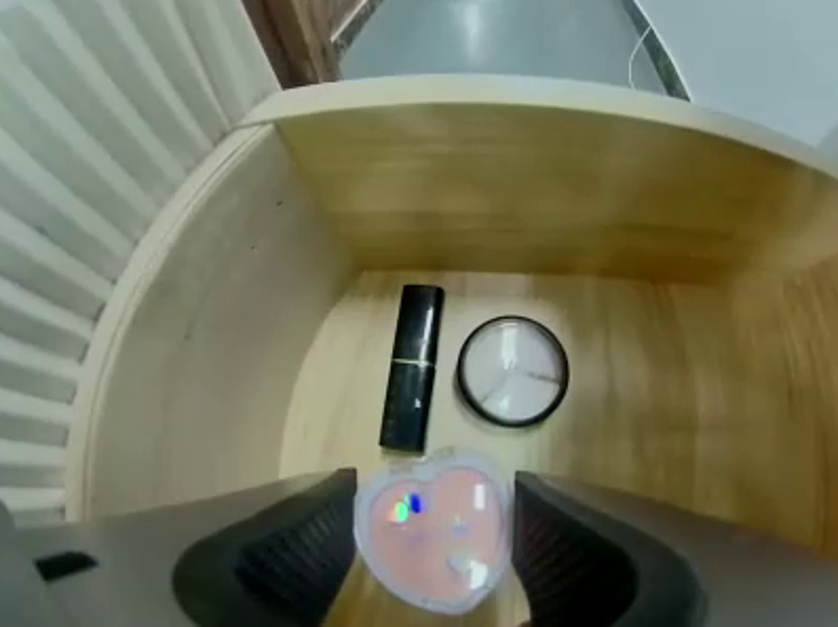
Not the length, the width: how wide is the round compact?
1. 12 millimeters
2. 25 millimeters
3. 51 millimeters
4. 6 millimeters
3.
depth from camera for the tube
1. 146 millimeters
2. 298 millimeters
1.
